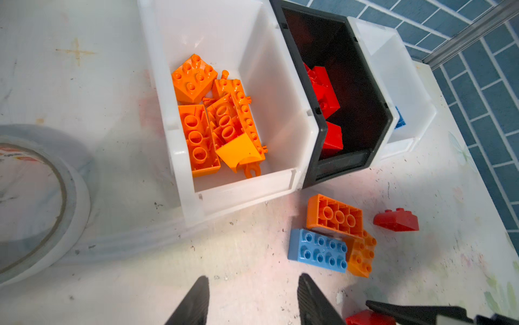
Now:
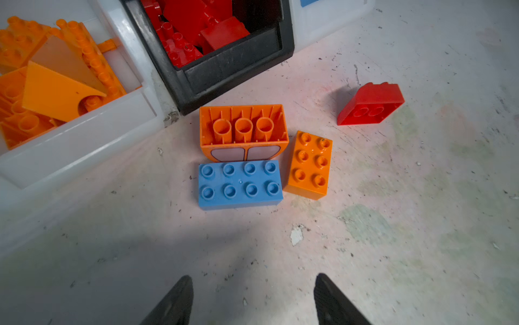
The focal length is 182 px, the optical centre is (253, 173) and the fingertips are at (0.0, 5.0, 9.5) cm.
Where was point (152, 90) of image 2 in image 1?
[300, 173]
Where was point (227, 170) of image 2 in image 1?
[320, 241]
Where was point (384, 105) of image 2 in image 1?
[406, 227]
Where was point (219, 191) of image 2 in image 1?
[313, 255]
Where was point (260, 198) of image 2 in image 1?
[334, 269]
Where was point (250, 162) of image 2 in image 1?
[332, 240]
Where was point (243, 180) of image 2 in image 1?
[326, 252]
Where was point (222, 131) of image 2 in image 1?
[328, 216]
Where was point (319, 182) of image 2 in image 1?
[367, 268]
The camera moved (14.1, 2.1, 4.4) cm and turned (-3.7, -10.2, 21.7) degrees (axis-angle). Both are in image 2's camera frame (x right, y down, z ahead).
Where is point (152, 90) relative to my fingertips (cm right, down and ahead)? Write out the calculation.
Match in image 1: (300, 173)
Lens distortion: small
With the camera's turn undone = (300, 173) rotated by (3.7, 10.2, -21.7) degrees = (330, 136)
Disparity in x = 330 - 152 = 178 px
Pixels from centre = 330 - 253 = 77 px
Depth = (focal length × move right - pixels from centre × move ahead) / disparity = (182 × 14.1 - 77 × 4.4) / 178 = (2566.2 - 338.8) / 178 = 2227.4 / 178 = 12.5 cm
Right of the camera ≈ -6.9 cm
Down from the camera ≈ -5.4 cm
Offset = (right, down, depth) - fingertips = (-6.9, -5.4, 12.5) - (0.0, 5.0, 9.5) = (-6.9, -10.4, 3.0) cm
Between the fingers? no
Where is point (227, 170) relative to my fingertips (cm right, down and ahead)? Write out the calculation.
Match in image 1: (320, 241)
Lens distortion: small
With the camera's turn undone = (320, 241) rotated by (3.7, 10.2, -21.7) degrees = (378, 196)
Disparity in x = 378 - 227 = 151 px
Pixels from centre = 378 - 253 = 125 px
Depth = (focal length × move right - pixels from centre × move ahead) / disparity = (182 × 14.1 - 125 × 4.4) / 151 = (2566.2 - 550) / 151 = 2016.2 / 151 = 13.4 cm
Right of the camera = (x - centre x) × depth / focal length = (227 - 253) × 13.4 / 182 = -1.9 cm
Down from the camera = (y - centre y) × depth / focal length = (170 - 173) × 13.4 / 182 = -0.2 cm
Offset = (right, down, depth) - fingertips = (-1.9, -0.2, 13.4) - (0.0, 5.0, 9.5) = (-1.9, -5.2, 3.9) cm
Between the fingers? no
